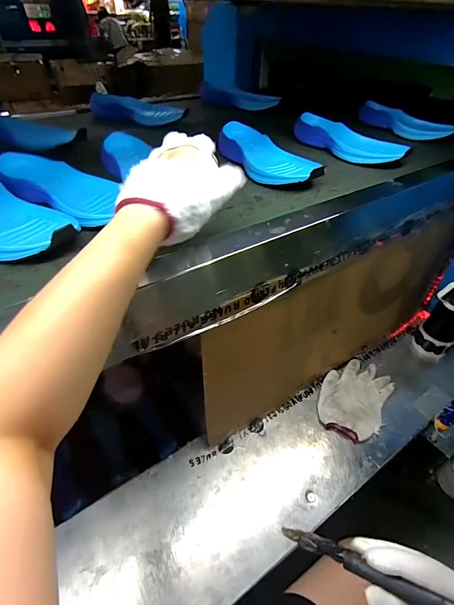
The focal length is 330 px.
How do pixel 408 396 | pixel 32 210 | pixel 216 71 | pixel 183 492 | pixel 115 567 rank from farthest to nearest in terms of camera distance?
pixel 216 71 → pixel 408 396 → pixel 183 492 → pixel 115 567 → pixel 32 210

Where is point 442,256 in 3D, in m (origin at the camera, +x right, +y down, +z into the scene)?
(0.511, -0.110, 0.773)

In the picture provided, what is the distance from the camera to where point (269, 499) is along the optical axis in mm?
558

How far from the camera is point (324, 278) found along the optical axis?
1.761 feet

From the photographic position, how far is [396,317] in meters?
0.809

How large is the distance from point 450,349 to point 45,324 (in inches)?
35.37

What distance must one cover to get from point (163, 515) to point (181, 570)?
0.078 meters

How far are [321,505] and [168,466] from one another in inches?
10.80

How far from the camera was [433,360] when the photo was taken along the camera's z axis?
79.9 centimetres

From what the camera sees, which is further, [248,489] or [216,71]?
[216,71]

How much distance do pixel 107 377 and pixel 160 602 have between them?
0.396 meters

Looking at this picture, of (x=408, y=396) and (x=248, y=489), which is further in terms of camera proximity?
(x=408, y=396)

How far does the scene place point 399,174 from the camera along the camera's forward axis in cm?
60.8

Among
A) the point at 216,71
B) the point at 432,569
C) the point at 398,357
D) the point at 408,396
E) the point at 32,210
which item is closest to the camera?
the point at 432,569

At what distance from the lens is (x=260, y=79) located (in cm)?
113.1

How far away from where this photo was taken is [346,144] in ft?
2.107

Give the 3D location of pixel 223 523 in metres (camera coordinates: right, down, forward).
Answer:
(-0.005, 0.361, 0.532)

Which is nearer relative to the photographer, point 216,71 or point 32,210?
point 32,210

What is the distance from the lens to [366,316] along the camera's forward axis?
0.710 meters

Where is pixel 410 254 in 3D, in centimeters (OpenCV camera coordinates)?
(37.6, -9.7, 66.7)

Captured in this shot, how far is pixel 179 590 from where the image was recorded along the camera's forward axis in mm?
469

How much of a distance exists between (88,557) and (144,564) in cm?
9.0

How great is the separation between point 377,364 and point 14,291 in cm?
75.4
